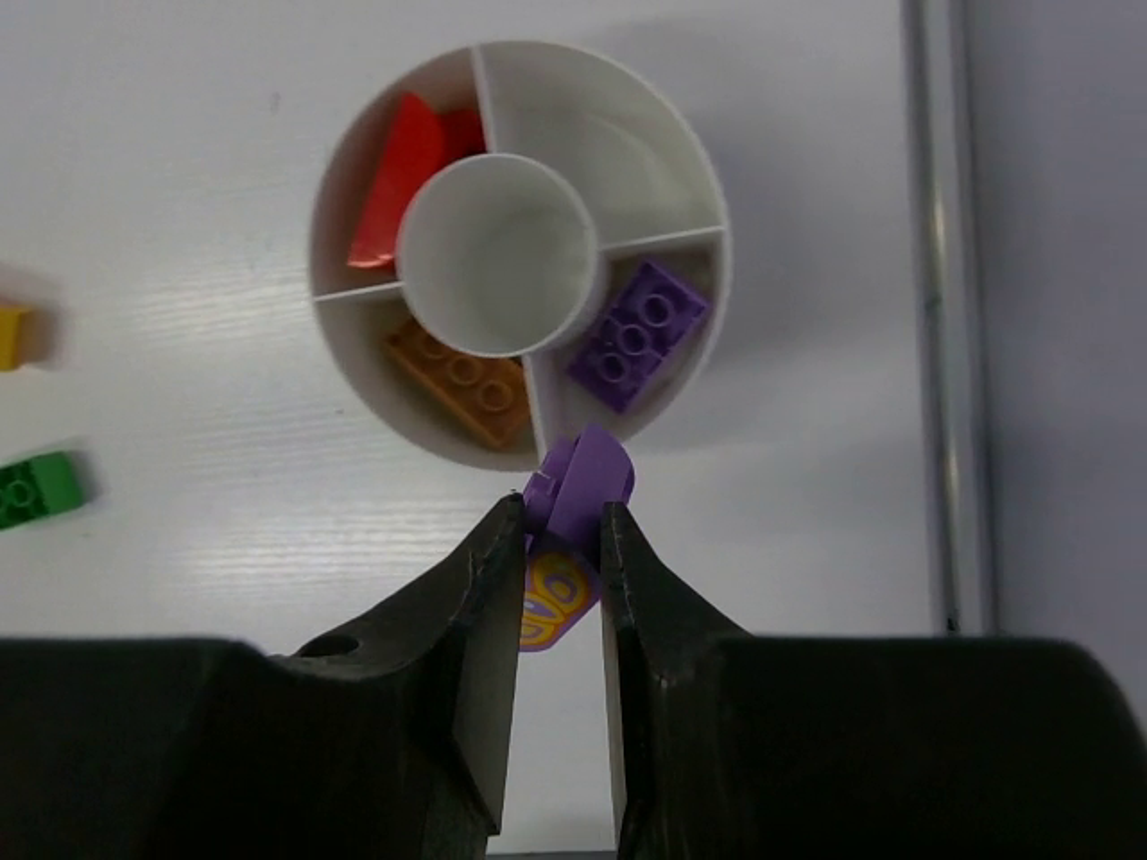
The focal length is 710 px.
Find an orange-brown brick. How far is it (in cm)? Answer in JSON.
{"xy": [479, 389], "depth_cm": 27.6}
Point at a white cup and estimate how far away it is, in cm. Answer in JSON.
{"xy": [499, 255], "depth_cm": 24.6}
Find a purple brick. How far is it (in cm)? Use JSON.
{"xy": [658, 309], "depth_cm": 27.0}
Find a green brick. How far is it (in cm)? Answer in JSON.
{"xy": [38, 488], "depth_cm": 35.0}
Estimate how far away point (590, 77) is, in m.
0.243
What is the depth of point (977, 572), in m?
0.348
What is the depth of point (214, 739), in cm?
3.1
